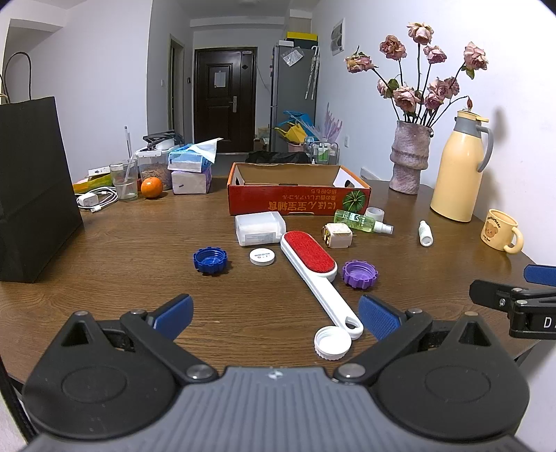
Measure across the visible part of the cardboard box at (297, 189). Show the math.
Real size ≈ 32.0 cm
Endpoints: (227, 189), (370, 189)
Size in the image = 370 − 227 = 143 px
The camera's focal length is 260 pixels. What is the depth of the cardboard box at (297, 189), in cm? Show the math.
Depth = focal length × real size / size in the image = 260 × 32.0 / 143 = 58.2 cm
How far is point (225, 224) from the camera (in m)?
0.534
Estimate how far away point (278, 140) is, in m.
3.127
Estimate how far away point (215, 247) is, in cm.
41.2
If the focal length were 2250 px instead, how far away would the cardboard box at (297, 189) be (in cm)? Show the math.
Depth = focal length × real size / size in the image = 2250 × 32.0 / 143 = 503.5 cm
